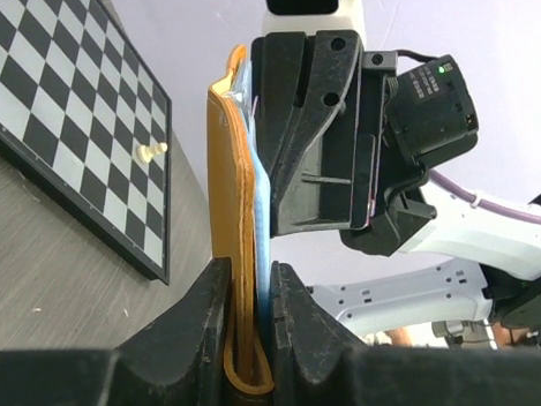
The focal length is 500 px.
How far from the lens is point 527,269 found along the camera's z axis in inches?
19.14

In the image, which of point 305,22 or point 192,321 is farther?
point 305,22

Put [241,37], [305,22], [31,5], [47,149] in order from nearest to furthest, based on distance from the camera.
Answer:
[305,22]
[47,149]
[31,5]
[241,37]

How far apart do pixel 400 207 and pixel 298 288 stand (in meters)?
0.287

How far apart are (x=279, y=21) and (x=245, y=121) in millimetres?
172

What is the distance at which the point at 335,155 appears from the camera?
0.259 metres

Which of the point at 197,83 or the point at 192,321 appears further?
the point at 197,83

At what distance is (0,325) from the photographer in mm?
331

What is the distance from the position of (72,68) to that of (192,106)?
295 millimetres

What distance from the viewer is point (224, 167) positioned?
5.36 inches

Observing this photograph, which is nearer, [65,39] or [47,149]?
[47,149]

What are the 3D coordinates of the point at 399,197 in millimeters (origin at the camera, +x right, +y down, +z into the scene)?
(100, -4, 390)

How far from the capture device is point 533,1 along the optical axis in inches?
27.86

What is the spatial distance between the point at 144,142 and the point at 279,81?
1.259ft

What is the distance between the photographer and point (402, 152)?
34.9 centimetres

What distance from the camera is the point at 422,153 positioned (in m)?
0.354

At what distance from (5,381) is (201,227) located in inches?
28.37

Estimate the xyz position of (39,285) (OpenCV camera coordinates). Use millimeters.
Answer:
(-180, 64, 380)

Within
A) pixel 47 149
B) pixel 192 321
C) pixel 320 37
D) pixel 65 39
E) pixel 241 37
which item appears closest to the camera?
pixel 192 321

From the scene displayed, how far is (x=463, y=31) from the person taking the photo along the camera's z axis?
2.387 feet

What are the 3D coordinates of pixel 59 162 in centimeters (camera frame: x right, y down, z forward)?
(-18.1, -3.5, 42.1)

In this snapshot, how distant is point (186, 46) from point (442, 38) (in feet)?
1.234

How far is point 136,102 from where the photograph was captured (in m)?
0.619
